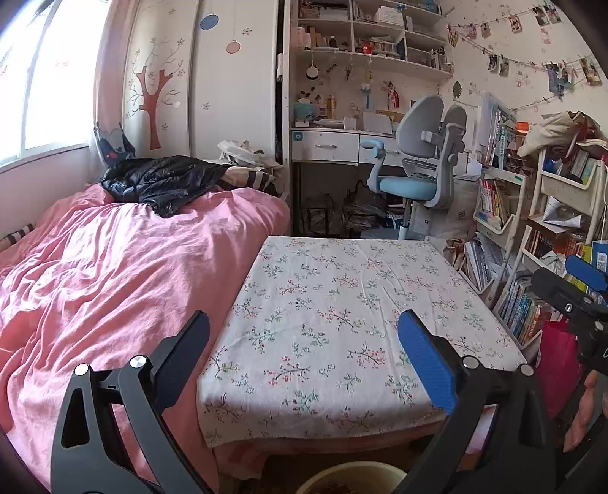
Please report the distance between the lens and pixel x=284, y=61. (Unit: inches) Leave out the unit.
41.0
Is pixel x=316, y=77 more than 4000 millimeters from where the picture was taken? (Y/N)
N
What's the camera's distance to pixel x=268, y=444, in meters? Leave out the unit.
0.248
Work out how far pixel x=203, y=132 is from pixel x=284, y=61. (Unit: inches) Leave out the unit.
26.5
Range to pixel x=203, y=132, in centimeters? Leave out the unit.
128.2
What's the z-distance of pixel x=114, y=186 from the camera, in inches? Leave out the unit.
36.0
